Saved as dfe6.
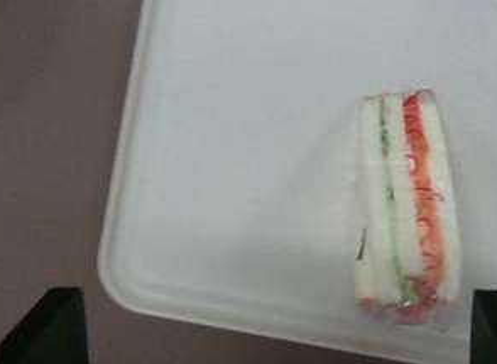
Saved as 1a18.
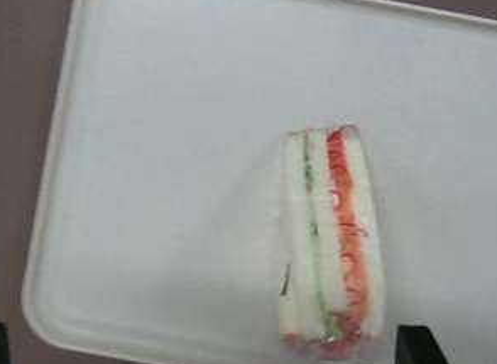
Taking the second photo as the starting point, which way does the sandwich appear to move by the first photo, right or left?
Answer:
Right.
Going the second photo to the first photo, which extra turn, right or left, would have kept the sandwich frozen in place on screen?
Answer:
Right.
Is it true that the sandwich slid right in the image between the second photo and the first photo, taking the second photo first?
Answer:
Yes.
